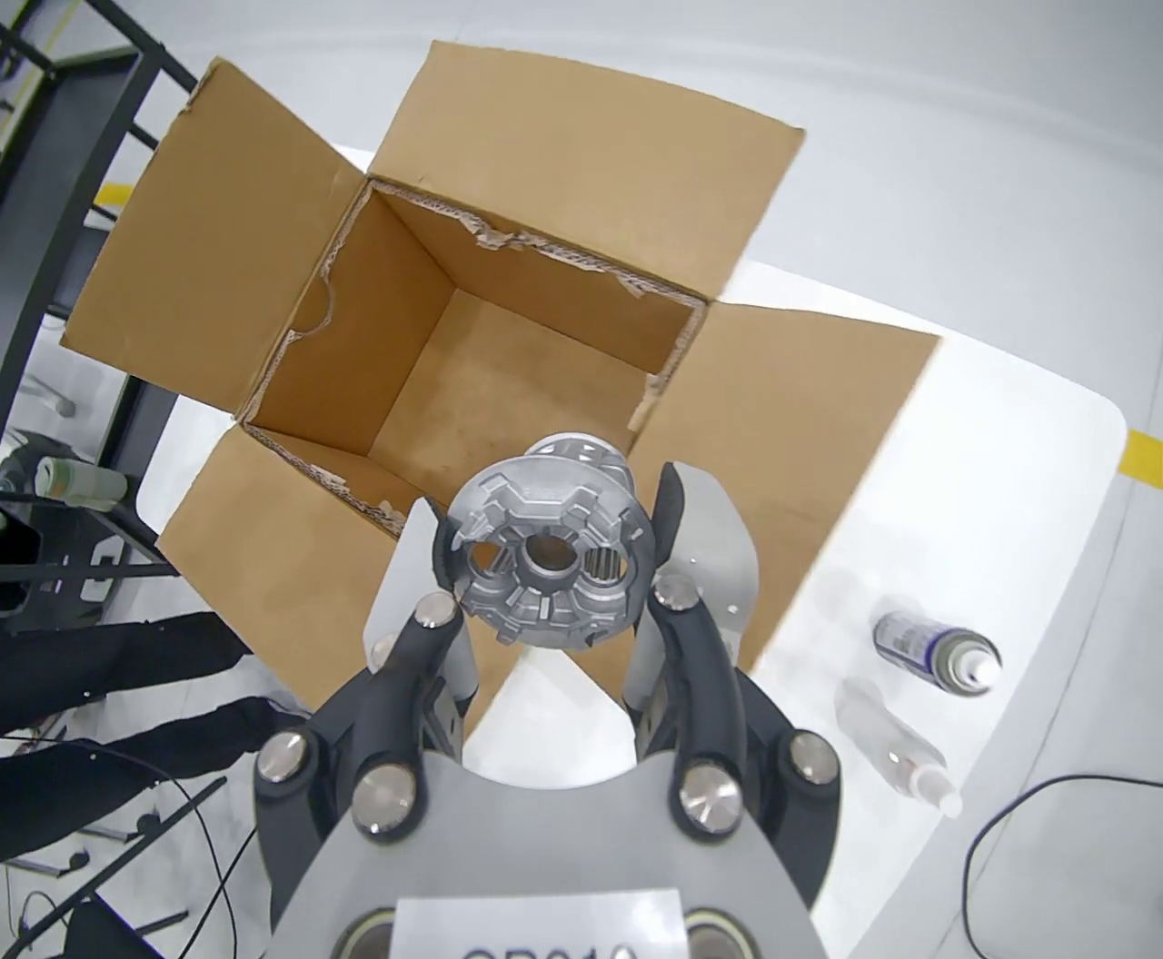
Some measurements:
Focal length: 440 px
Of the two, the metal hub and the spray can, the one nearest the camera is the metal hub.
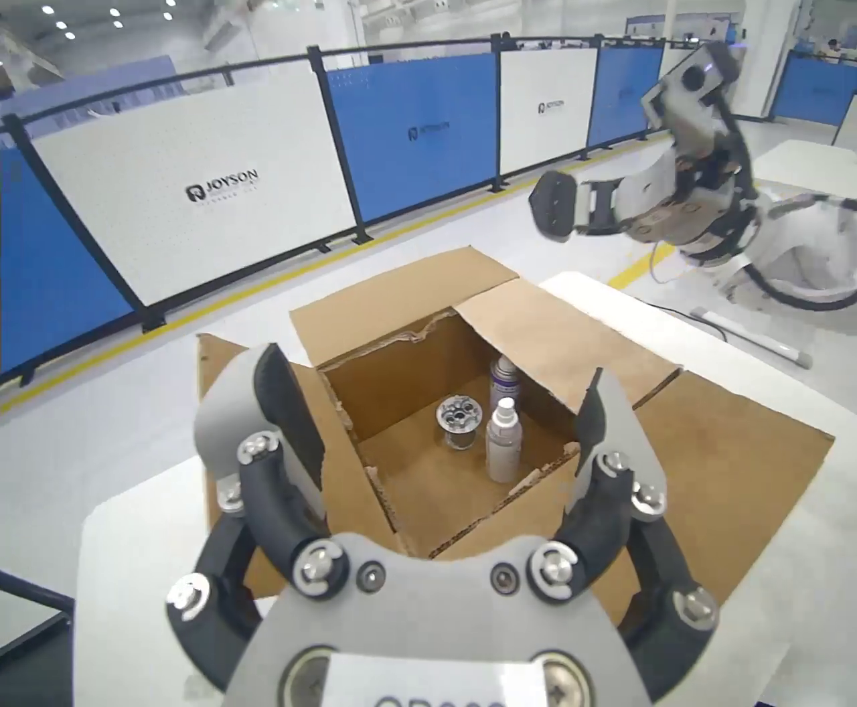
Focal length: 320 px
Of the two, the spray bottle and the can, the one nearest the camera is the spray bottle.
